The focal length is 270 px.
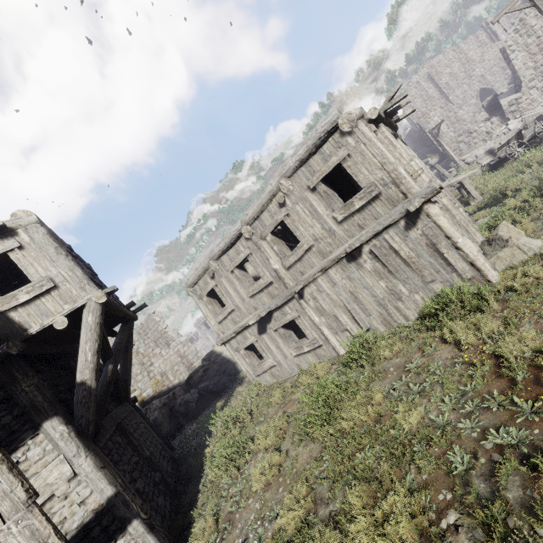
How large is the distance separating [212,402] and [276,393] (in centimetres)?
706

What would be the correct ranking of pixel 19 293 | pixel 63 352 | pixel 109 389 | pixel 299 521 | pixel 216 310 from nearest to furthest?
1. pixel 299 521
2. pixel 19 293
3. pixel 109 389
4. pixel 63 352
5. pixel 216 310

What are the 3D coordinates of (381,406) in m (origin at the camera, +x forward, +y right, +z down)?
(5.12, 2.07, 2.55)

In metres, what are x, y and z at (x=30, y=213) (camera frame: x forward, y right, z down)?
(7.16, -6.37, -1.53)

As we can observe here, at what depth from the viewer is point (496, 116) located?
2542 centimetres

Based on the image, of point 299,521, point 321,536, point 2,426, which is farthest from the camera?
point 2,426

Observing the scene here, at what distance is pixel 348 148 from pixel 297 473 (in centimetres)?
747

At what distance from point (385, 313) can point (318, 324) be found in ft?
7.11

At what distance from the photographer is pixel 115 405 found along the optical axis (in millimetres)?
9555

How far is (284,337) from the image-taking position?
10.0 m

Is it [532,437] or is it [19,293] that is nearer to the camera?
[532,437]

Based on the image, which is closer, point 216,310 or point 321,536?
point 321,536

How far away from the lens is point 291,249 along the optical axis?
1919 centimetres

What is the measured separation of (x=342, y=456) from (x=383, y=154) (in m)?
6.53

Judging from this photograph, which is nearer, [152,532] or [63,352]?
[152,532]

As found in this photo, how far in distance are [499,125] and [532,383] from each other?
30394 millimetres

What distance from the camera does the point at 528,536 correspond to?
2555mm

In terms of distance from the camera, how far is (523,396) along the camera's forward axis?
3703 mm

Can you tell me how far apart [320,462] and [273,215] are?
6.48 m

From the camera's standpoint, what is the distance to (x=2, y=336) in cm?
618

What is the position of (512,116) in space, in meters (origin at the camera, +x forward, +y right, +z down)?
(23.56, 20.95, -13.44)

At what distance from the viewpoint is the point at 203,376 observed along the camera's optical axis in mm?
18156

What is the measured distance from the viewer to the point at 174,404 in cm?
1584
